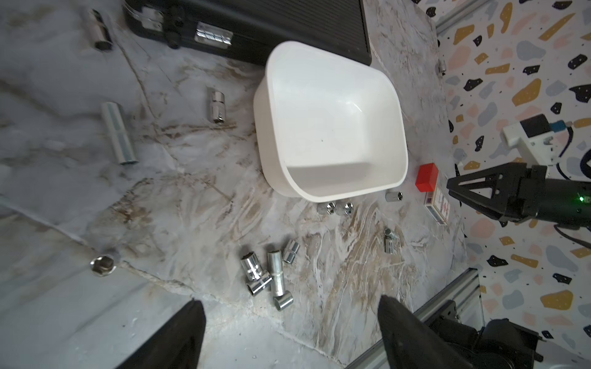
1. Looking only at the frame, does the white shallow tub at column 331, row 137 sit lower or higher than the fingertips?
The white shallow tub at column 331, row 137 is higher in the frame.
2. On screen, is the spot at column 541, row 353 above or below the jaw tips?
The spot at column 541, row 353 appears below the jaw tips in the photo.
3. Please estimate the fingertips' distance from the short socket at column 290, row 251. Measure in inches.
About 6.4 inches.
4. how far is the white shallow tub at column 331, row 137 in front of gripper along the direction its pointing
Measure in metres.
Looks like 0.269 metres.
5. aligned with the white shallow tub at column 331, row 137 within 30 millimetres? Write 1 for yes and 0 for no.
0
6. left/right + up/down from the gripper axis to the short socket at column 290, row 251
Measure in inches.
Go 0.1 inches to the left and 3.5 inches down.
